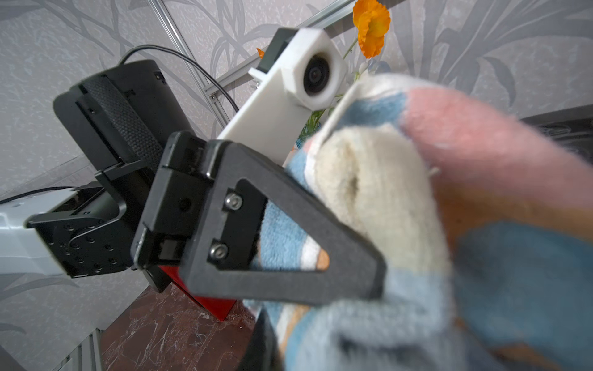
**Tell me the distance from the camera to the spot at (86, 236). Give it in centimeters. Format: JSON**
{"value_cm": 15.4}

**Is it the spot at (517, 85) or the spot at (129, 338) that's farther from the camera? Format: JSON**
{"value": "spot at (129, 338)"}

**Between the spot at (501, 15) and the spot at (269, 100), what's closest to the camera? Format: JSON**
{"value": "spot at (269, 100)"}

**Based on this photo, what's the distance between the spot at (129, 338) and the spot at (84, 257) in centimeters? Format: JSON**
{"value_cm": 56.3}

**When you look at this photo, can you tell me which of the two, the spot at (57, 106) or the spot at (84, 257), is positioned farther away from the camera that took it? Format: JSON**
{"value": "spot at (84, 257)"}

